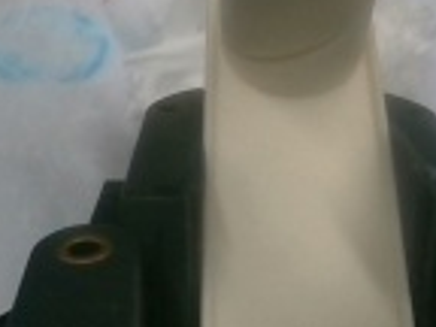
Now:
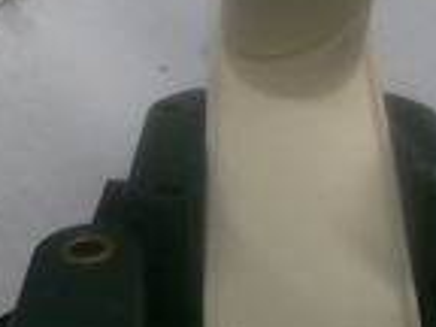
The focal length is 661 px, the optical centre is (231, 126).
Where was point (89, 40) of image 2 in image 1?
hidden
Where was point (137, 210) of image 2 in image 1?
on the gripper
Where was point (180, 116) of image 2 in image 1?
on the gripper
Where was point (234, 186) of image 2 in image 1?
moved
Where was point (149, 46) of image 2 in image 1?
out of view
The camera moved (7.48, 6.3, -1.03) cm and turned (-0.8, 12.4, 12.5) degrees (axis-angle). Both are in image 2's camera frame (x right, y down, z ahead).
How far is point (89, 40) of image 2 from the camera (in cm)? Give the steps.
In image 1: hidden, so can't triangulate
Depth by eye ≈ 24.9 cm
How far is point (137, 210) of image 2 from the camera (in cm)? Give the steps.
In image 1: it moves with the camera, so can't triangulate
Depth by eye ≈ 7.8 cm
